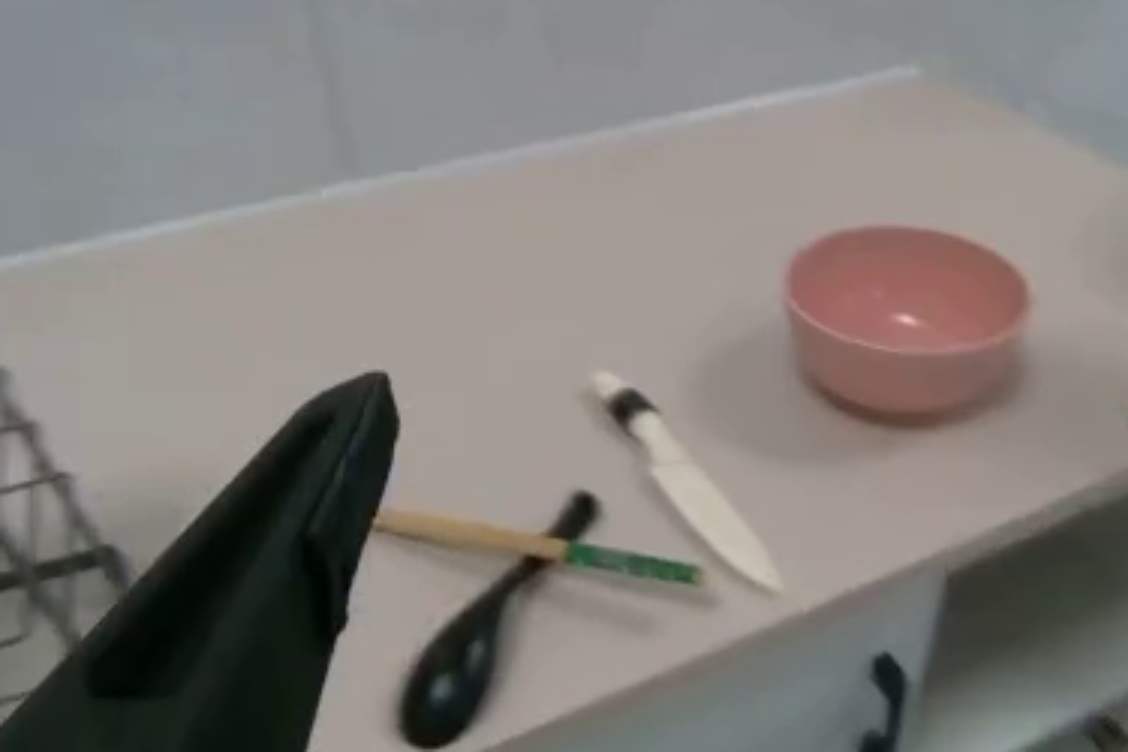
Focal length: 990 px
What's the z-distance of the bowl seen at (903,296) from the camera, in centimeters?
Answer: 65.4 cm
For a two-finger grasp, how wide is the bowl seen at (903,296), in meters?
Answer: 0.142 m
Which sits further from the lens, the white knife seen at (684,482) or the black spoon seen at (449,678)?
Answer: the white knife
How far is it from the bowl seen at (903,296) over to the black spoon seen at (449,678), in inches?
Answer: 15.3 in
